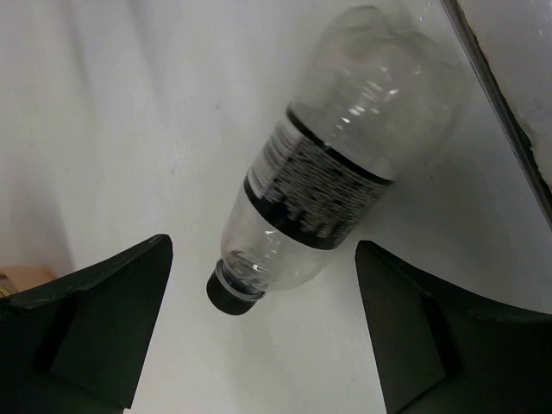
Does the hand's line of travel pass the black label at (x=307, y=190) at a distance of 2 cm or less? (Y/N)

N

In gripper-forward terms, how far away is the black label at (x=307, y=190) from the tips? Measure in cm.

0.8 cm

